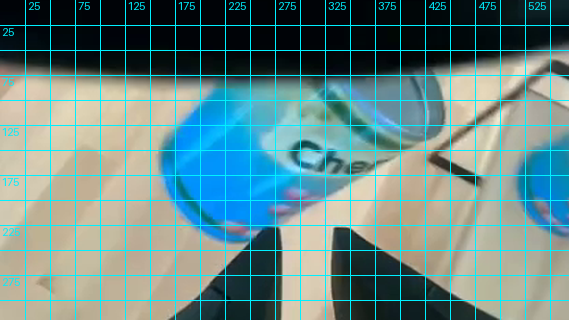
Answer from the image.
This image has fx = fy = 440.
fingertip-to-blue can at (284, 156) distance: 50 millimetres.
